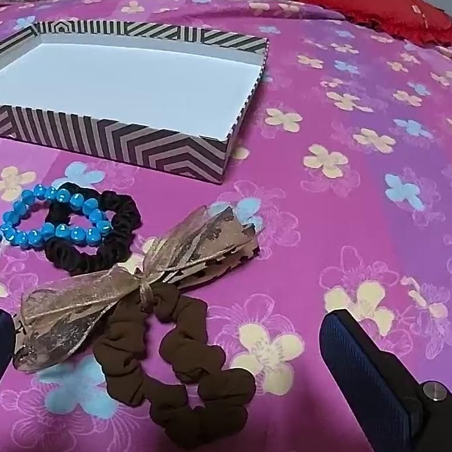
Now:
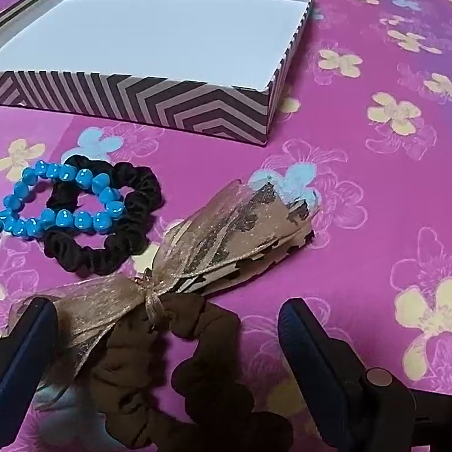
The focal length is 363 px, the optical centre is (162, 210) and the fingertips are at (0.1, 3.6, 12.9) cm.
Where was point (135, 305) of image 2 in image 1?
[132, 290]
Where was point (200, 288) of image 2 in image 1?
[178, 281]
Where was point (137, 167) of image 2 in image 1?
[120, 195]
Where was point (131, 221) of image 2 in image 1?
[118, 235]
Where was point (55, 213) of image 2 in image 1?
[54, 226]
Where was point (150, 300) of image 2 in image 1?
[143, 287]
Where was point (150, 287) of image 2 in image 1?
[142, 277]
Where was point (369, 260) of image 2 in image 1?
[302, 268]
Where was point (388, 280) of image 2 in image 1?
[317, 281]
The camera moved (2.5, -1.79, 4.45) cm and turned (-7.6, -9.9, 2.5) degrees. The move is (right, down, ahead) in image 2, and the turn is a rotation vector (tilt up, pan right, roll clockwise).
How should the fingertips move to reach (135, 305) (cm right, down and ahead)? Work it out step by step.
Same point in image 1: (132, 290)
Lens distortion: small
Without the rotation = (132, 290) rotated by (7.6, 9.9, -2.5) degrees = (197, 240)
Parallax in y = 240 - 305 = -65 px
Pixels from centre = 240 - 210 = 30 px
Depth = (focal length × move down - pixels from centre × move ahead) / parallax = (363 × (-1.79) - 30 × 4.45) / (-65) = (-649.77 - 133.5) / (-65) = -783.27 / (-65) = 12.1 cm
Right of the camera = (x - centre x) × depth / focal length = (135 - 162) × 12.1 / 363 = -0.9 cm
Down from the camera = (y - centre y) × depth / focal length = (305 - 210) × 12.1 / 363 = 3.2 cm
Offset = (right, down, depth) - fingertips = (-0.9, 3.2, 12.1) - (0.1, 3.6, 12.9) = (-1.0, -0.4, -0.8) cm
Would closing now pinch that exact spot? yes
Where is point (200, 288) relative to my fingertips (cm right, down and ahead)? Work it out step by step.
Same point in image 1: (178, 281)
Lens distortion: small
Without the rotation = (178, 281) rotated by (7.6, 9.9, -2.5) degrees = (243, 231)
Parallax in y = 231 - 288 = -57 px
Pixels from centre = 231 - 210 = 21 px
Depth = (focal length × move down - pixels from centre × move ahead) / parallax = (363 × (-1.79) - 21 × 4.45) / (-57) = (-649.77 - 93.45) / (-57) = -743.22 / (-57) = 13.0 cm
Right of the camera = (x - centre x) × depth / focal length = (200 - 162) × 13.0 / 363 = 1.4 cm
Down from the camera = (y - centre y) × depth / focal length = (288 - 210) × 13.0 / 363 = 2.8 cm
Offset = (right, down, depth) - fingertips = (1.4, 2.8, 13.0) - (0.1, 3.6, 12.9) = (1.3, -0.8, 0.1) cm
Would closing now pinch that exact spot? yes
